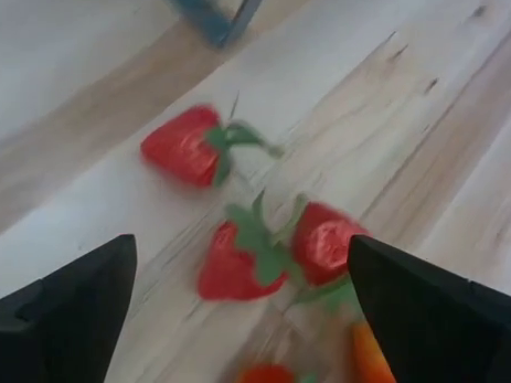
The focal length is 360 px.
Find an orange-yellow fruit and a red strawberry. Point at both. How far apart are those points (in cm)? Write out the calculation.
Orange-yellow fruit: at (372, 365), depth ≈ 14.5 cm
Red strawberry: at (326, 229), depth ≈ 13.8 cm
Difference across the image ≈ 6.0 cm
Depth difference = 14.5 − 13.8 = 0.7 cm
Distance = √(difference across the image² + depth difference²) = √(6.0² + 0.7²) = 6.0 cm
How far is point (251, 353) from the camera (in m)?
0.14
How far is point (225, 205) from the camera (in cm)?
15.4
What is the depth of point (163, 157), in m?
0.13
